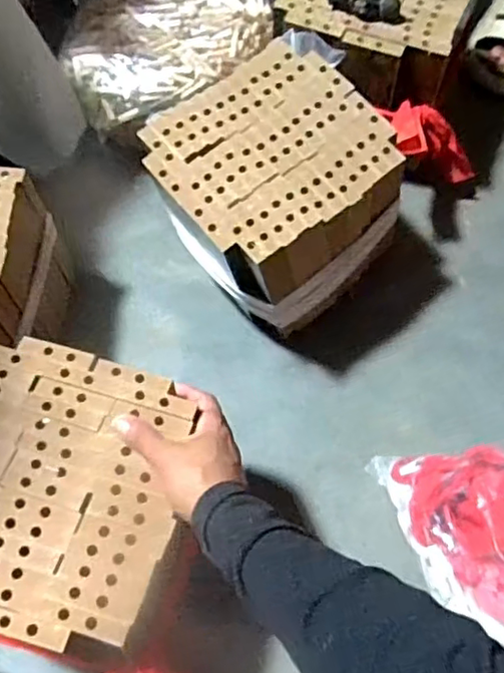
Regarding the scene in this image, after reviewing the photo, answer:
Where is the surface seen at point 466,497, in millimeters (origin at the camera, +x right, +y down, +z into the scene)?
(197, 149, 563)

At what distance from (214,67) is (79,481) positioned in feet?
1.778

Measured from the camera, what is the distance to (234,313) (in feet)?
2.414

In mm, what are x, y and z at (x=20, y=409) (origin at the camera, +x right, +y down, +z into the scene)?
(-181, 58, 486)

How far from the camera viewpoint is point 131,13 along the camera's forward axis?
2.604 ft

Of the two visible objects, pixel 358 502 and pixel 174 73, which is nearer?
pixel 358 502

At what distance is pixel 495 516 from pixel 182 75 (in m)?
0.599

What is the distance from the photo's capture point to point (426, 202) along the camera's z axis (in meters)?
0.810

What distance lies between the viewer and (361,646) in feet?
1.063

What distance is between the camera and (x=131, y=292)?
0.746 meters

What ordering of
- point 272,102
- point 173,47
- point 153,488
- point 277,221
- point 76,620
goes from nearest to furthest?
point 76,620
point 153,488
point 277,221
point 272,102
point 173,47

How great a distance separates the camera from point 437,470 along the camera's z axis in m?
0.582

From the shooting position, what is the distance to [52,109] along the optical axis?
0.752 meters

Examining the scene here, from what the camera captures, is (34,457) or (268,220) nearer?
(34,457)

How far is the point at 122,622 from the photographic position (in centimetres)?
41.0

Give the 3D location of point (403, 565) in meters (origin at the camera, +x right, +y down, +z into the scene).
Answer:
(0.153, 0.232, 0.614)

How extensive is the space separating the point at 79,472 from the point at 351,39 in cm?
52.3

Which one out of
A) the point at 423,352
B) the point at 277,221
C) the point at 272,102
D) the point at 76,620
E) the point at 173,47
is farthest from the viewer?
the point at 173,47

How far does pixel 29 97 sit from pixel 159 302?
0.888 ft

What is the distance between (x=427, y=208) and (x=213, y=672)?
0.595 metres

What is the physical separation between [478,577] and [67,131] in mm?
661

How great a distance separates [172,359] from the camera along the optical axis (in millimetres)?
715

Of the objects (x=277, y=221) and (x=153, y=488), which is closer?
(x=153, y=488)
